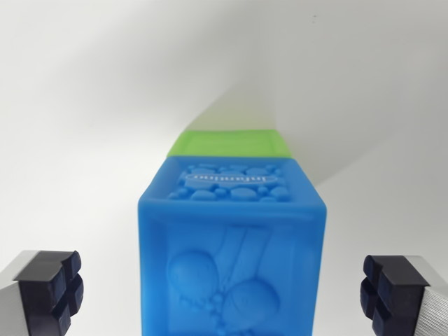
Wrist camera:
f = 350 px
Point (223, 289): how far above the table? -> 4.2in.
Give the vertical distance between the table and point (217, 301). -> 4.2in.
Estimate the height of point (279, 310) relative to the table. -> 4.2in.
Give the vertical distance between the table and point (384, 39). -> 0.0in.
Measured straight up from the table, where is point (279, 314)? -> 4.2in.
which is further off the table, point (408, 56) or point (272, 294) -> Point (272, 294).
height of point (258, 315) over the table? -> 4.2in.
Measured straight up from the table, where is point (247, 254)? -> 4.1in.
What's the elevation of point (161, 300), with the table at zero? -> 4.3in.
